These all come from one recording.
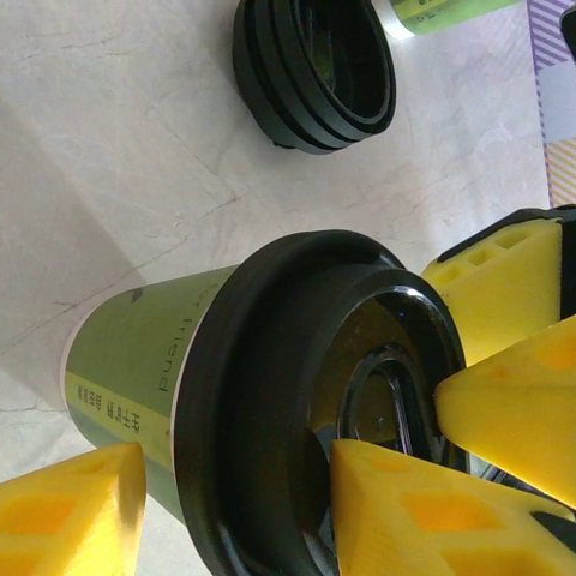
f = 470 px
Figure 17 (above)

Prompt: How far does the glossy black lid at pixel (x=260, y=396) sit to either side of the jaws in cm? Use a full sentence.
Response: To line the gripper up with the glossy black lid at pixel (x=260, y=396), it needs to move 0.5 centimeters right.

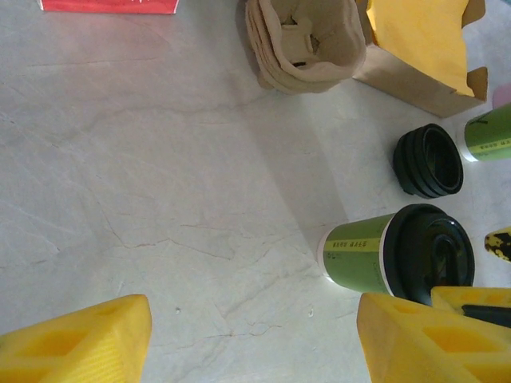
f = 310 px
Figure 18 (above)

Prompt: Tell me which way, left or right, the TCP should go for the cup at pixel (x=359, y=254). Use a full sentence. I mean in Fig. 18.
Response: In the photo, the cup at pixel (x=359, y=254) is found to the right of the gripper.

